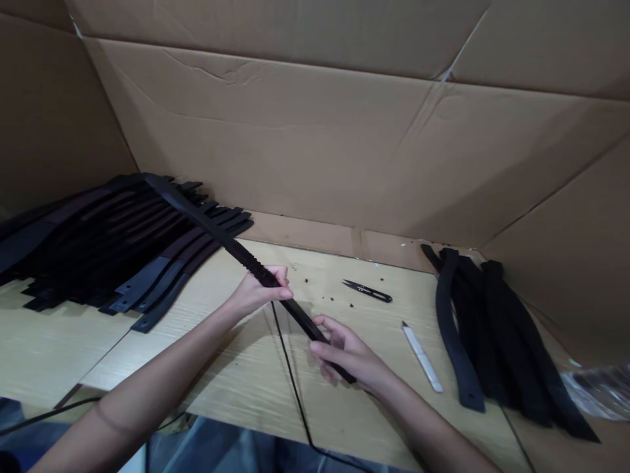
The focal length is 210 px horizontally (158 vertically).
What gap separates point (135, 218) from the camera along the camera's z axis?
37.1 centimetres

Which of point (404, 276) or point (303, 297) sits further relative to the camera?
point (404, 276)

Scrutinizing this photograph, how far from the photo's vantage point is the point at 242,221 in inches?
21.97

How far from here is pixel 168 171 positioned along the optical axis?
1.836ft

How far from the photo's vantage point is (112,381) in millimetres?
229

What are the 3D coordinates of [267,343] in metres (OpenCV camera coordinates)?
(-0.075, 0.219, 0.307)

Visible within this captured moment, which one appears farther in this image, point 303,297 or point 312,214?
point 312,214

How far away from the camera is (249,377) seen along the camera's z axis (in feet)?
0.870

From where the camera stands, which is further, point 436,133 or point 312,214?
point 312,214

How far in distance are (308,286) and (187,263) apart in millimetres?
255

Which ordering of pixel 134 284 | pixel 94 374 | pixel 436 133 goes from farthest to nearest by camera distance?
pixel 436 133
pixel 134 284
pixel 94 374

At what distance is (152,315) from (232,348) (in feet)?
0.478

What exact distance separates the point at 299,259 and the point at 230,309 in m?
0.253

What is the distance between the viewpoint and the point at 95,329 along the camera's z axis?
0.881 feet

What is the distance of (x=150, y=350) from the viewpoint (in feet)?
0.876

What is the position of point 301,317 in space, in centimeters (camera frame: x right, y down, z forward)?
(-2.0, 14.1, 27.0)

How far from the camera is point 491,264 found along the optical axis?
56.1 centimetres

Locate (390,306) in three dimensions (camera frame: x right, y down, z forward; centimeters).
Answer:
(14.4, 18.4, 42.3)

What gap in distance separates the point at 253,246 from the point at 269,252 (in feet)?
0.161

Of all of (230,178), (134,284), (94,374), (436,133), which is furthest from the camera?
(230,178)

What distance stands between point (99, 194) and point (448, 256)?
2.628 ft

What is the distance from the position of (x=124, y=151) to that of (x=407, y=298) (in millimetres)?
881

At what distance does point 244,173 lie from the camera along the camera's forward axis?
56.1 centimetres
